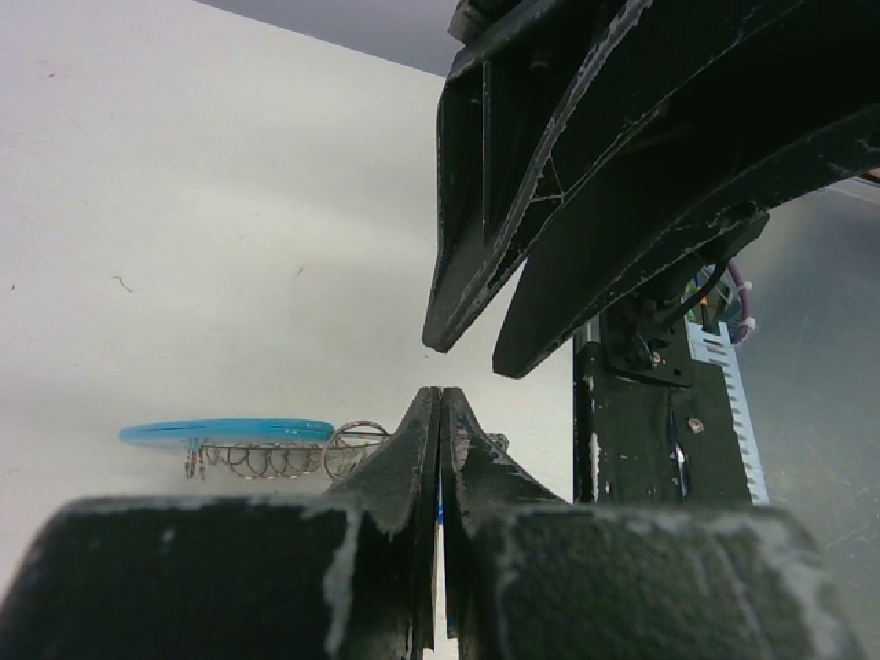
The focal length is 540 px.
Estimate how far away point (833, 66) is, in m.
0.104
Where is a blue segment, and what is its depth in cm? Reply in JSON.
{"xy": [167, 433], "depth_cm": 29.0}
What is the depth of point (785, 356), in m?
0.448
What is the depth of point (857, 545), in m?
0.358
